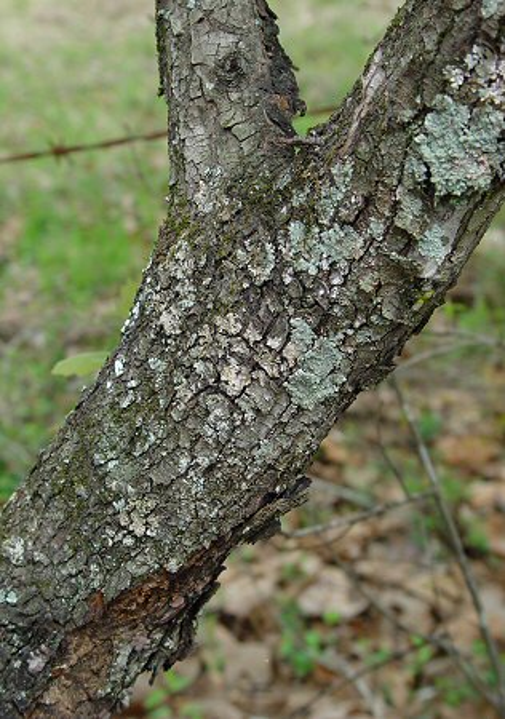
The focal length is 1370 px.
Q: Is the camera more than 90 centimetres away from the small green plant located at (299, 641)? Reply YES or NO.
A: YES
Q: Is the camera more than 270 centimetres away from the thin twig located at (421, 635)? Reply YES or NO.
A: NO
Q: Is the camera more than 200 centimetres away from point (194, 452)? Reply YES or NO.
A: NO
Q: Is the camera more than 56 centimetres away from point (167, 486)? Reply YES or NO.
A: YES
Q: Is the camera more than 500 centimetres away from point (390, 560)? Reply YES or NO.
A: NO
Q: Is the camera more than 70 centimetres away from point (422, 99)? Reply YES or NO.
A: YES
